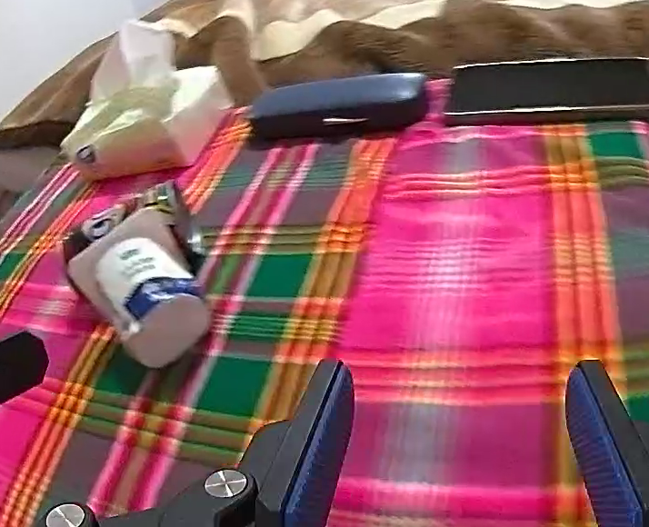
Of the surface at (310, 109) and the surface at (567, 519), which has the smaller depth? Tell me briefly.
The surface at (567, 519), I think.
i need the depth for the surface at (12, 45)
A rough figure will do. Tell me briefly.
Its depth is about 54 inches.
Which is nearer in depth, the surface at (439, 203) or the surface at (181, 24)? Tell me briefly.
The surface at (439, 203) is nearer the lens.
Looking at this photo, what's the depth of the surface at (396, 16)? A rough figure will do. Tell me briefly.
Around 25 inches.
depth of the surface at (533, 184)
A rough figure will do. Tell me briefly.
12 inches, roughly.
